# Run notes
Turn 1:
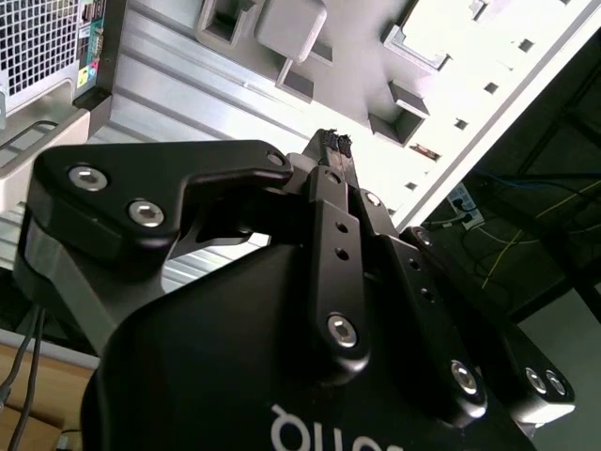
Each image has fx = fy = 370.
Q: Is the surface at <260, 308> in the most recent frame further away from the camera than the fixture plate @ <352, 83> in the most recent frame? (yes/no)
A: No.
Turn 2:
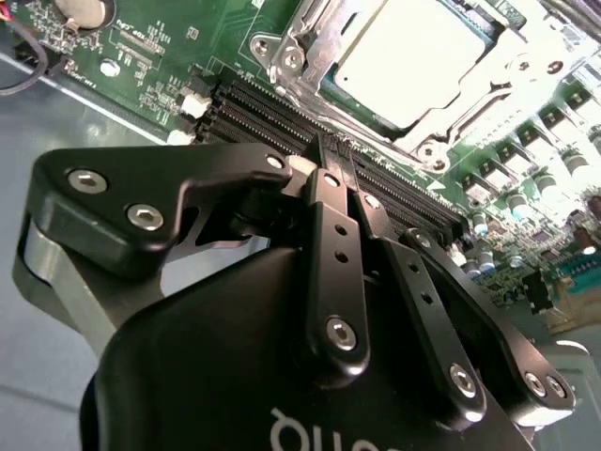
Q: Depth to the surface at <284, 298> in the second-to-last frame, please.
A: 8.0 centimeters.
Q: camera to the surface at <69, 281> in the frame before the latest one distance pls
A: 7.3 centimeters.
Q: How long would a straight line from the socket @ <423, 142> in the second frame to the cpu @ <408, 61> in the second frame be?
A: 3.8 centimeters.
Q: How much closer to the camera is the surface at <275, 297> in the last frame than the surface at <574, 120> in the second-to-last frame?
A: 106.9 centimeters.
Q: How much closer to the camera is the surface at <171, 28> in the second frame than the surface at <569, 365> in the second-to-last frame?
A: 135.1 centimeters.
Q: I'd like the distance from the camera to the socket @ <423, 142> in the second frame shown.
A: 16.2 centimeters.
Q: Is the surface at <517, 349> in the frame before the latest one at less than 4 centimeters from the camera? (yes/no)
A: No.
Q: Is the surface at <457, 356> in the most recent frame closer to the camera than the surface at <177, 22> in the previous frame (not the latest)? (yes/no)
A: Yes.
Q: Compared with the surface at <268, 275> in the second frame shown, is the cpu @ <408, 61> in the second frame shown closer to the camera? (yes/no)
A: No.
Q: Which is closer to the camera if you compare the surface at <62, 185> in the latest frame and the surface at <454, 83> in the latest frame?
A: The surface at <62, 185> in the latest frame.
